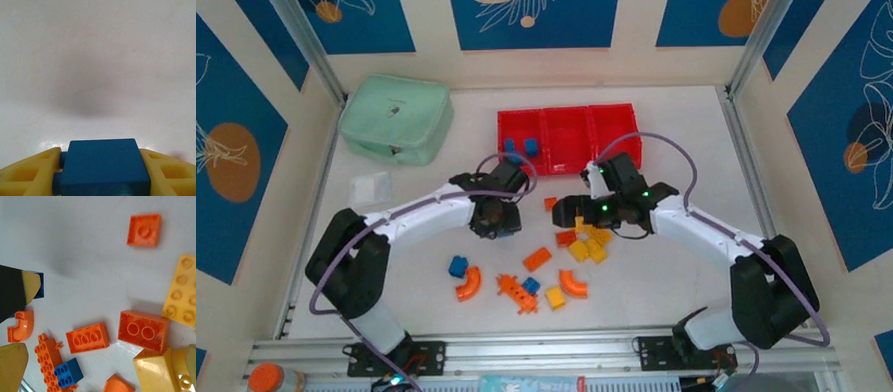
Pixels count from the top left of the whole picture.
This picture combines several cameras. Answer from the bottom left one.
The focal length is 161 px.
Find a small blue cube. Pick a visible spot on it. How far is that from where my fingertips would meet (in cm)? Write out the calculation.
Where the fingertips would meet: pixel (106, 351), depth ≈ 9.4 cm
Small blue cube: pixel (68, 372), depth ≈ 22.4 cm
Ahead = object depth − fingertip depth = 22.4 − 9.4 = 13.0 cm
Right of the fingertips ≈ -5.2 cm
Down from the fingertips ≈ 7.7 cm
Straight-line distance = √(ahead² + right² + down²) = √(13.0² + (-5.2)² + 7.7²) = 16.0 cm
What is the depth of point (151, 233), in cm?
16.6
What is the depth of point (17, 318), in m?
0.30
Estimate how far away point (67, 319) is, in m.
0.25
